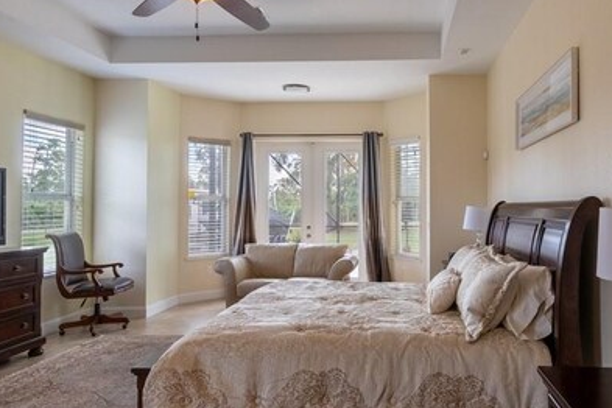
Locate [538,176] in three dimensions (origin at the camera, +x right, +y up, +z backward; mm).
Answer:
(1676, 196, -3009)

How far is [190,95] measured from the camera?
6408 millimetres

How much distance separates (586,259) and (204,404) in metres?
2.05

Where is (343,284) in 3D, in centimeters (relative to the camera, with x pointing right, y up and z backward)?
(33, -67, -377)

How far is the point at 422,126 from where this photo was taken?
5.79 m

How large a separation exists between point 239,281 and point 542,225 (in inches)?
139

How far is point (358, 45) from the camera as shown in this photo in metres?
4.52

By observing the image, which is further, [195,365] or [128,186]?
[128,186]

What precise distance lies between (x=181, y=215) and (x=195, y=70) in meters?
2.07

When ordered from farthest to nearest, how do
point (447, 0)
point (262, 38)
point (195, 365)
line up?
point (262, 38)
point (447, 0)
point (195, 365)

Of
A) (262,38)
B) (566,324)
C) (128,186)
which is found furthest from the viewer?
(128,186)

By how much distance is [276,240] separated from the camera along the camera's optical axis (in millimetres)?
6798

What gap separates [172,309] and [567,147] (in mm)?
5156

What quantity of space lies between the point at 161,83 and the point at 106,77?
1.86 ft

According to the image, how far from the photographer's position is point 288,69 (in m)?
4.91

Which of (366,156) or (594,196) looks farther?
(366,156)

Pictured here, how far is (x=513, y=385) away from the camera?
2.00m

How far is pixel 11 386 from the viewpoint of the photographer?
362cm

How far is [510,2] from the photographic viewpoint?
303 centimetres

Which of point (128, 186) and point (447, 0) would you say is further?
point (128, 186)

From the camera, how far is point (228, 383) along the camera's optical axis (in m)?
2.32

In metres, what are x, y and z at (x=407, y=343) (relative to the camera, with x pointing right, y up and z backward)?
(0.51, -0.69, -2.18)

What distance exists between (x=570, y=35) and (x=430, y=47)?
85.9 inches
